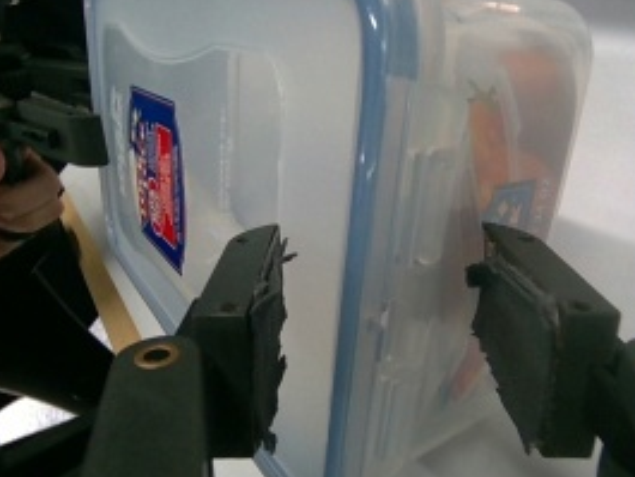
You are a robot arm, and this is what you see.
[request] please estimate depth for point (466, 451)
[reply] Maybe 6.0 inches.
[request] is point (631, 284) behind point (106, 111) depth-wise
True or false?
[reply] false
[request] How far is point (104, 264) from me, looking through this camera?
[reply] I'd say 13.7 inches.
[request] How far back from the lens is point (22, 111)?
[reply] That's 9.0 inches.
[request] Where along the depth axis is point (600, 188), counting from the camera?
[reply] Close to 6.5 inches.
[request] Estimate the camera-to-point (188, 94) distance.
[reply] The depth is 6.8 inches.
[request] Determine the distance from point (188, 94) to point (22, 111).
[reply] Around 4.0 inches.
